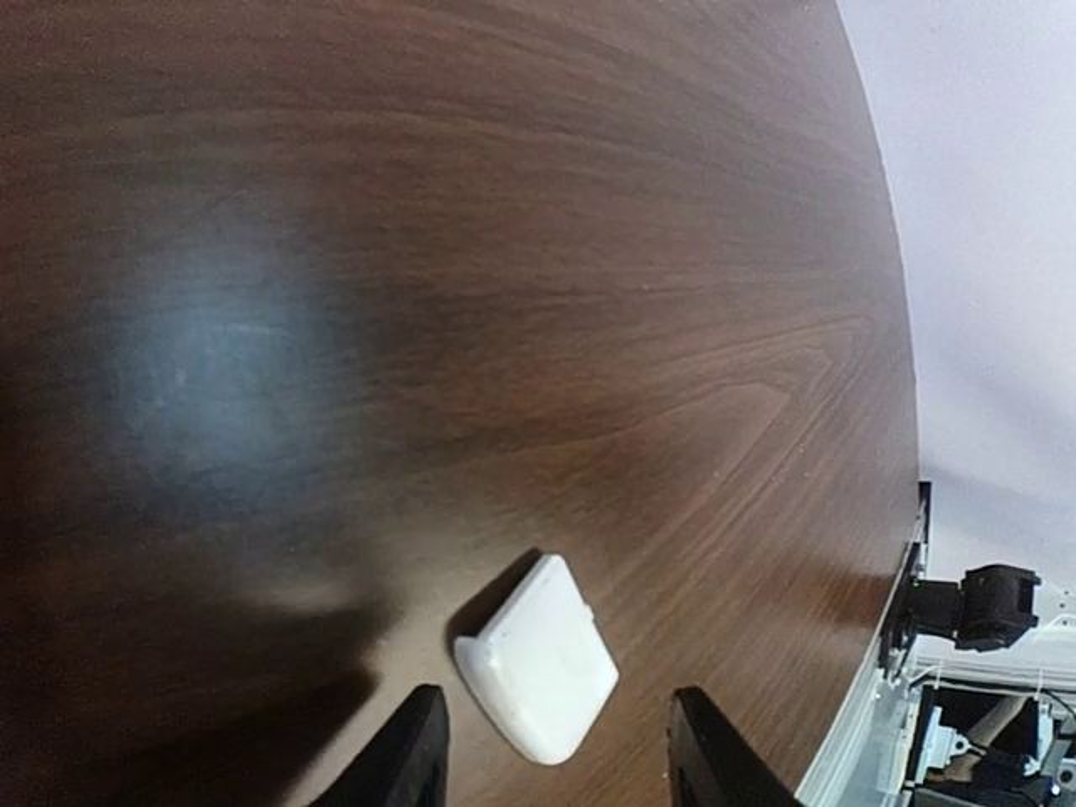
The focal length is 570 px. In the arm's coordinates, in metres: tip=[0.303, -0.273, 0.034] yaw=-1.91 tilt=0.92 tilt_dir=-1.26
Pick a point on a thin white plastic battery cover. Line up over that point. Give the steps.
Thin white plastic battery cover: pixel (540, 671)
Spot straight below the gripper: (471, 676)
Offset right in the picture ≈ 0.022 m
Offset up in the picture ≈ -0.005 m
Picture right, in the arm's axes = (cos(yaw), sin(yaw)) = (cos(-1.91), sin(-1.91)) = (-0.333, -0.943)
Picture up, in the arm's axes = (-sin(yaw), cos(yaw)) = (0.943, -0.333)
Move = offset right × picture right + offset up × picture up = 0.022 × (-0.333, -0.943) + (-0.005) × (0.943, -0.333) = (-0.012, -0.019) m
Goal = tip + move = (0.303, -0.273) + (-0.012, -0.019) = (0.291, -0.292) m
Distance to move = √((-0.012)² + (-0.019)²) = 0.022 m
Already lined up (within 0.02 m)? 0.022 ≥ 0.02, so no
